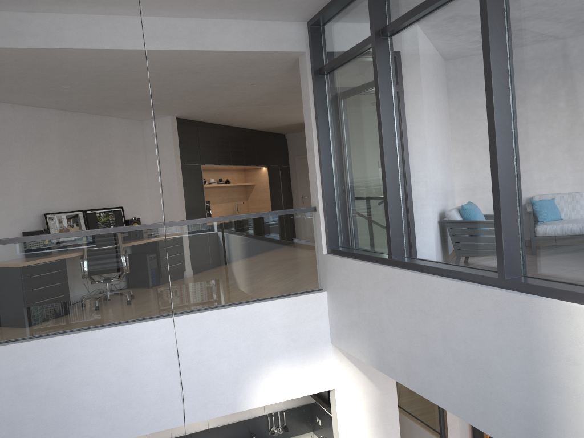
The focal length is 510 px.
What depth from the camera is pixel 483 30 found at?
2921 millimetres

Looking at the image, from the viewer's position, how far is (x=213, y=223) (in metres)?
5.00

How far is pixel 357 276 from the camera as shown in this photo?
4639 mm

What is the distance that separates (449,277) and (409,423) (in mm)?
5071

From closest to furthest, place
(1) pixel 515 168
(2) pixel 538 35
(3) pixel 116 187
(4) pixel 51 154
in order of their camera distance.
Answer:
(2) pixel 538 35
(1) pixel 515 168
(4) pixel 51 154
(3) pixel 116 187

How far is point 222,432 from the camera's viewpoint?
24.4 feet

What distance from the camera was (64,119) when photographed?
23.3ft

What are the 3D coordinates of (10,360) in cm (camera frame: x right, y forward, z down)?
(-240, 431, 121)

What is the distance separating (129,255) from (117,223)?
126 inches

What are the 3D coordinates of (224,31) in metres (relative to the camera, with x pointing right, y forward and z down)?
(-0.65, 4.90, -1.82)

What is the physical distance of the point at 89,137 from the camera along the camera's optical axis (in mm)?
7520

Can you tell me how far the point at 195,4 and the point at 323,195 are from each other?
2180mm

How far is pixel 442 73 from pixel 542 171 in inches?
42.3

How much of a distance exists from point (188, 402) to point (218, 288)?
3.67ft

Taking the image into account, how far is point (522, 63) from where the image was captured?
112 inches

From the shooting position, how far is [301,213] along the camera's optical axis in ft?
17.5

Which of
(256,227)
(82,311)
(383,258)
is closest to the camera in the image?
(383,258)

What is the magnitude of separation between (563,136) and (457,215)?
3.23 ft

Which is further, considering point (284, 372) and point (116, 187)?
point (116, 187)

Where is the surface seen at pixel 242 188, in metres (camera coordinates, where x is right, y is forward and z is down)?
(-1.13, 11.54, -0.70)

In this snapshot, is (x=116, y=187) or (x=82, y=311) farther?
(x=116, y=187)

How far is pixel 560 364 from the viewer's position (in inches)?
102

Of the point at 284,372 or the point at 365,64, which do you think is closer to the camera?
the point at 365,64
